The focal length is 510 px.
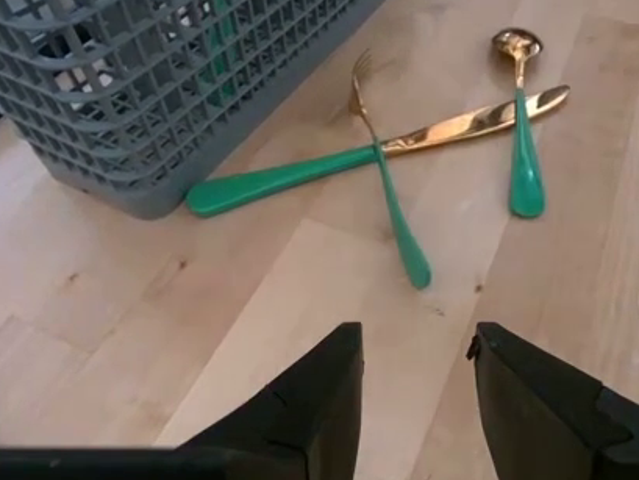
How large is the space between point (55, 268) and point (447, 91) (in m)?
0.24

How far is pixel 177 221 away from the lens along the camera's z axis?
0.27 meters

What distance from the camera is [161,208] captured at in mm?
268

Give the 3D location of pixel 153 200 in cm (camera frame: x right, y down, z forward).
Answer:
(-8.1, -1.9, 26.2)

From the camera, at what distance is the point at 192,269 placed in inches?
9.58

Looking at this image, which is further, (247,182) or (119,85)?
(247,182)

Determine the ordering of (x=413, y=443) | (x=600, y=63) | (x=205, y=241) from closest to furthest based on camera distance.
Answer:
(x=413, y=443) → (x=205, y=241) → (x=600, y=63)

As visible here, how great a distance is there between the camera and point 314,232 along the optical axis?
0.25 meters

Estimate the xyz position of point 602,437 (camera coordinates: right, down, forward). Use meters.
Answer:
(0.034, 0.024, 0.056)

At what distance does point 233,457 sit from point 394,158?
256mm

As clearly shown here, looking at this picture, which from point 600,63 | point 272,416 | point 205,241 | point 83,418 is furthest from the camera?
point 600,63

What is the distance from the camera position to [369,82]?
1.061ft

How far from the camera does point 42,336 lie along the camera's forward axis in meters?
0.23

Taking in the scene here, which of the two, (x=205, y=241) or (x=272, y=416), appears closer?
(x=272, y=416)

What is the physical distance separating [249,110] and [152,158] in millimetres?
67

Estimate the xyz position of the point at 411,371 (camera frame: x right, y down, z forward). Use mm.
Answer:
(37, 52, 197)

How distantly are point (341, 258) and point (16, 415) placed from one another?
5.70 inches

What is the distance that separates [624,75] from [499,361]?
0.993ft

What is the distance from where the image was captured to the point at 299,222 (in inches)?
10.11

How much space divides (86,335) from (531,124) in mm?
254

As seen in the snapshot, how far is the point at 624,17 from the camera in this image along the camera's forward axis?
34.5 centimetres

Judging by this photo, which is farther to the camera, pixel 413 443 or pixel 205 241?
pixel 205 241

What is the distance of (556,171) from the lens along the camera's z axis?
0.854ft
